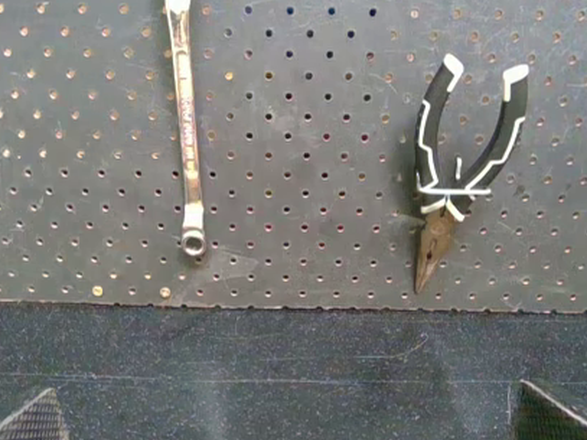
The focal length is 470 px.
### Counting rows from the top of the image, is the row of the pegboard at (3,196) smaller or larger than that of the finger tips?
smaller

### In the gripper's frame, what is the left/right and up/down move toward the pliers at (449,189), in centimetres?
right by 9.7 centimetres; down by 3.1 centimetres

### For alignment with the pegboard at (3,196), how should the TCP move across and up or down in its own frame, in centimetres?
left by 21.2 centimetres; down by 4.7 centimetres

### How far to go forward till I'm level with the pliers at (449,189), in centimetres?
22.0 centimetres

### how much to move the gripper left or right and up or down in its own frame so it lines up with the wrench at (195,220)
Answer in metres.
left by 0.073 metres; down by 0.062 metres

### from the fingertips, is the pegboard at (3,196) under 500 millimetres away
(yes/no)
yes

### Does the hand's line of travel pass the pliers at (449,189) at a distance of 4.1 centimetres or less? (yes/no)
no

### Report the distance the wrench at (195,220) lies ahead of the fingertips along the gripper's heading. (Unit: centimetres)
23.0 centimetres

